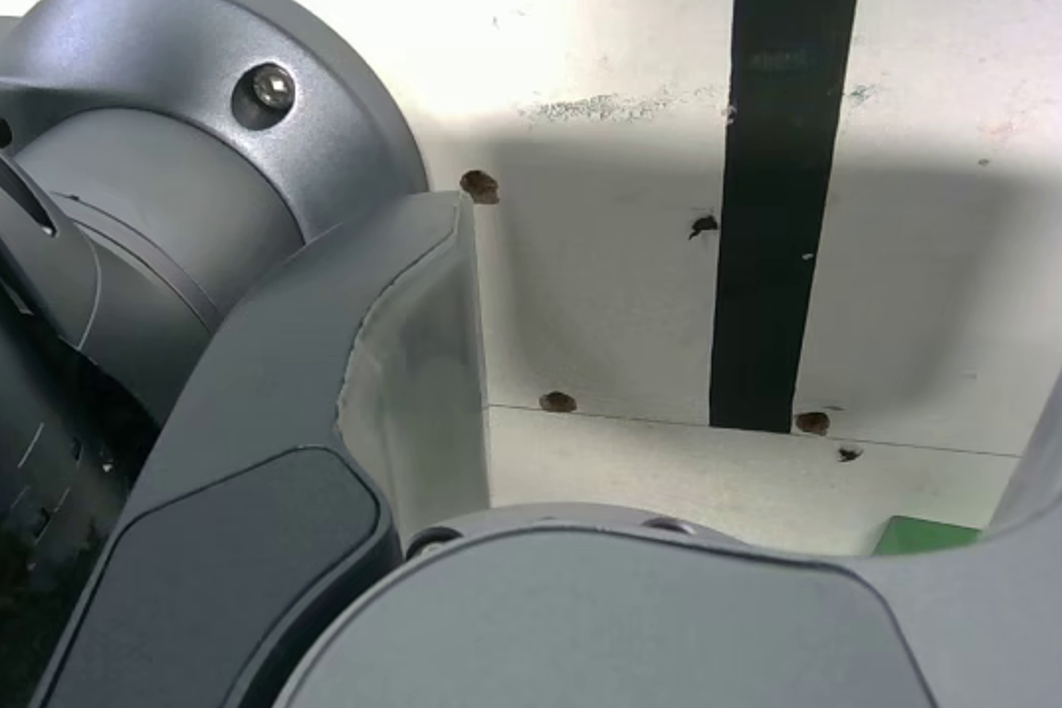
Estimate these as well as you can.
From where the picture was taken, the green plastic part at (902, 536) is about 0.205 m away.
